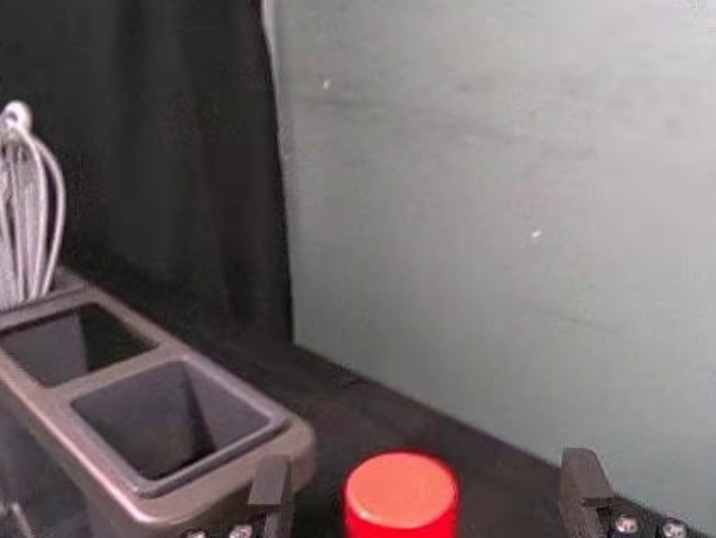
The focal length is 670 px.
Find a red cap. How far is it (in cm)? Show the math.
Pixel: (399, 521)
Edge pixels: (343, 524), (457, 524)
Size in the image = 457 - 343 = 114 px
Real size ≈ 2.9 cm
Depth = focal length * real size / size in the image = 670 * 2.9 / 114 = 17.0 cm
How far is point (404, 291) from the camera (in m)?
0.90
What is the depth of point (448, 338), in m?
0.88
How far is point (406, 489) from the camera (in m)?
0.17
